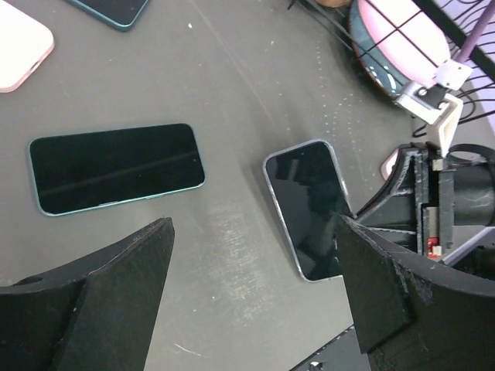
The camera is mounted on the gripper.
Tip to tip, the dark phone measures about 14.5cm.
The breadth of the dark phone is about 7.0cm.
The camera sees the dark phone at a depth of 27.8cm.
